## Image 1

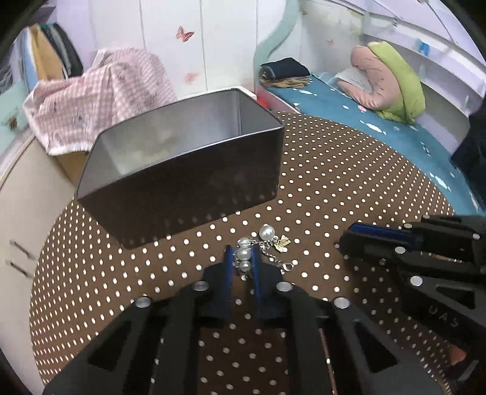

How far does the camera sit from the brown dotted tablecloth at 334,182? about 7 inches
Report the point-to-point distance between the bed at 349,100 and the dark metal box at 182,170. about 56 inches
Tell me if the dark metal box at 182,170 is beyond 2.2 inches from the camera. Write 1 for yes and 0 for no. 1
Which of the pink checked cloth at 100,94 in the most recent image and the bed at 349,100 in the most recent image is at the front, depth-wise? the pink checked cloth
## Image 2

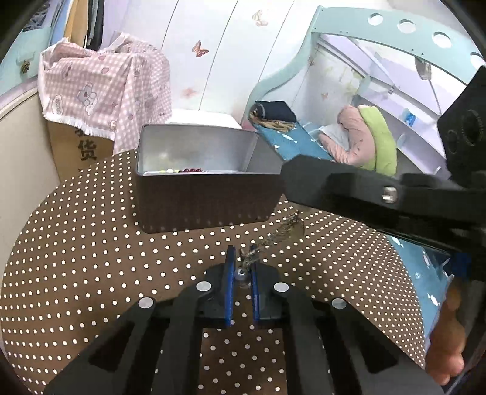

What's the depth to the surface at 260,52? about 43 inches
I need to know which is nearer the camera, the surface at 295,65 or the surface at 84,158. the surface at 84,158
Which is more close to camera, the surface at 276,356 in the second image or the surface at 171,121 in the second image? the surface at 276,356 in the second image
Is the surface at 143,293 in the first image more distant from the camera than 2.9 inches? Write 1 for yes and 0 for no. 1
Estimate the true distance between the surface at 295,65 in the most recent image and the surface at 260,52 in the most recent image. about 12 inches
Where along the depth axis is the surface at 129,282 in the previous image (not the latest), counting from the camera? about 5 inches
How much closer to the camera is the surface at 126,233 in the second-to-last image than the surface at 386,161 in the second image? 39 inches
